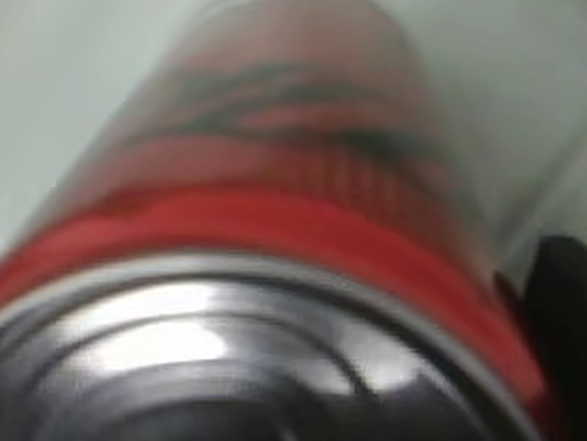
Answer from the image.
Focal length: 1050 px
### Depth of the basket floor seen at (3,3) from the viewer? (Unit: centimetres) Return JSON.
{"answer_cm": 20.5}

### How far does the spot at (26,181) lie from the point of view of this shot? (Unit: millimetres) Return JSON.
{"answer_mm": 218}

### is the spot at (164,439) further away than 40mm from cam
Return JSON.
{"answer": true}

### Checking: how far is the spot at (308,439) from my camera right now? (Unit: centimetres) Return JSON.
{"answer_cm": 8.0}

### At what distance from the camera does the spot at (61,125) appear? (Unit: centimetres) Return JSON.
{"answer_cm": 21.3}

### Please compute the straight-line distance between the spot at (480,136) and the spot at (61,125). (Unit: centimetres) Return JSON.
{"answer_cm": 8.4}

